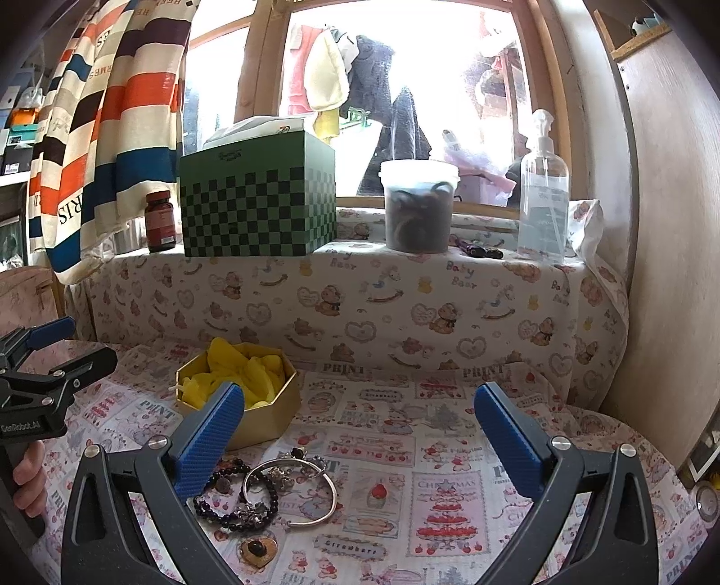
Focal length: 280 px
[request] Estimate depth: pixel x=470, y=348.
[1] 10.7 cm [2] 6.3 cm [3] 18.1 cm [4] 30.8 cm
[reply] [4]
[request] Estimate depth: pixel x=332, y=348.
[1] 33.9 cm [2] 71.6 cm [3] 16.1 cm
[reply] [1]
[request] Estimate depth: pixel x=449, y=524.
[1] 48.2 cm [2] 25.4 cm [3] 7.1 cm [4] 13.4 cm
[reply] [4]
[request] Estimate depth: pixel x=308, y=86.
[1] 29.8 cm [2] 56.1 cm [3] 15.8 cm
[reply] [2]
